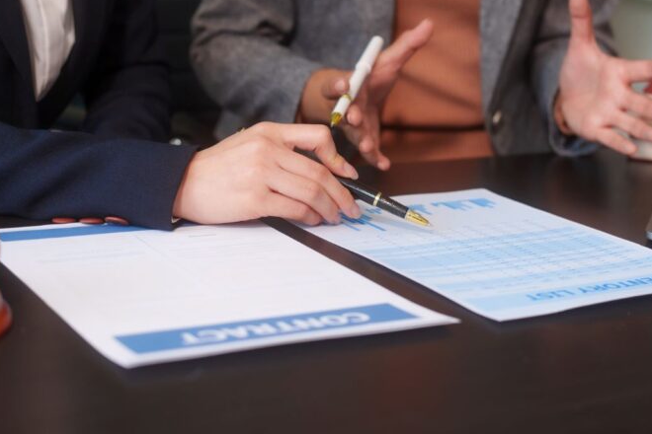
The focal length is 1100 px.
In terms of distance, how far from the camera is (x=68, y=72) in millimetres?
1245

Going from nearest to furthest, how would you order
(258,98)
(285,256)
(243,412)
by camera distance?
(243,412)
(285,256)
(258,98)

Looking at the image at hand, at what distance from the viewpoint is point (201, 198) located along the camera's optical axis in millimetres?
905

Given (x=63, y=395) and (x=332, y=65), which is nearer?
(x=63, y=395)

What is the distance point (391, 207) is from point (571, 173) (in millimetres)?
360

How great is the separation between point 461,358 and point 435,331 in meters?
0.04

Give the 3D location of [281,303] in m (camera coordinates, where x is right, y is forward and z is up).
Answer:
(-0.03, 0.73, -0.06)

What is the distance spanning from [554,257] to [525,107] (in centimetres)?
73

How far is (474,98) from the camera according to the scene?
5.04 ft

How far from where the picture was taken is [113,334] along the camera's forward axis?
671 millimetres

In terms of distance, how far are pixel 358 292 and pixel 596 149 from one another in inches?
26.6

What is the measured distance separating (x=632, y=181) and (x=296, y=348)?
640 millimetres

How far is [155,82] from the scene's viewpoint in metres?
1.37

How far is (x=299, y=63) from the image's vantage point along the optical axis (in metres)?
1.39

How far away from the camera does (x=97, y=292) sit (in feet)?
2.44

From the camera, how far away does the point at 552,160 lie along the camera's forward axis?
4.25 ft

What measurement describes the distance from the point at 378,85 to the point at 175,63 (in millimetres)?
783

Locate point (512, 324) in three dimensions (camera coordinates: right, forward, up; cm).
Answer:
(12, 74, -7)

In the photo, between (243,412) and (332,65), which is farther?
(332,65)

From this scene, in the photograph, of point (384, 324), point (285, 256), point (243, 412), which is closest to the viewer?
point (243, 412)

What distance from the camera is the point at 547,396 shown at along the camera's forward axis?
631mm

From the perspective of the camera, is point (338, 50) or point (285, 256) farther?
point (338, 50)

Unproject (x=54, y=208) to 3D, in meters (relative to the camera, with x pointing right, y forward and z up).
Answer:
(-0.23, 0.92, 0.01)
